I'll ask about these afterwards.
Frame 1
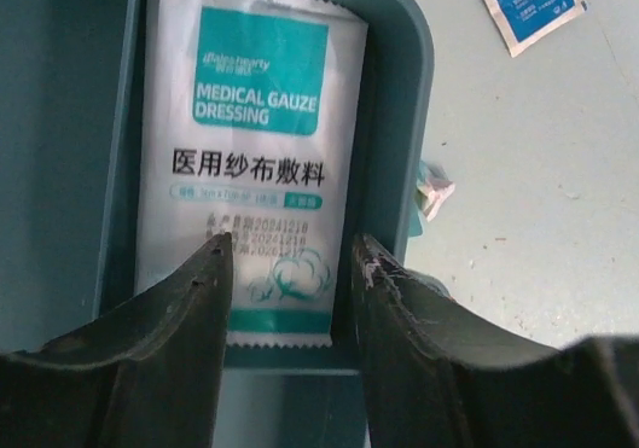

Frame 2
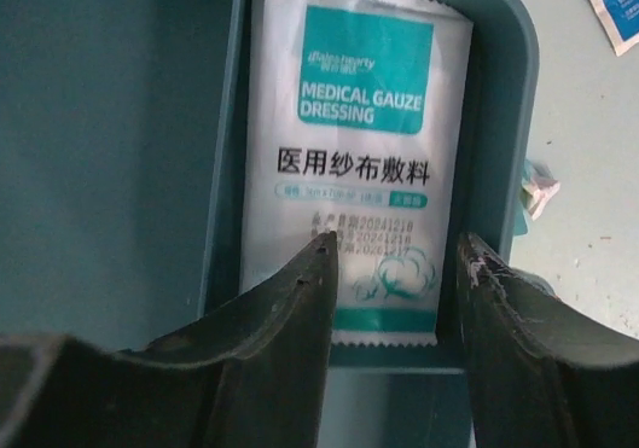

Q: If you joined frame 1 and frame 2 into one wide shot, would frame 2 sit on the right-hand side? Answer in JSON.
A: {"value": "no"}
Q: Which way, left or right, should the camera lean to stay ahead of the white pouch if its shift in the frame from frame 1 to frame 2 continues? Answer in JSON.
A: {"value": "right"}
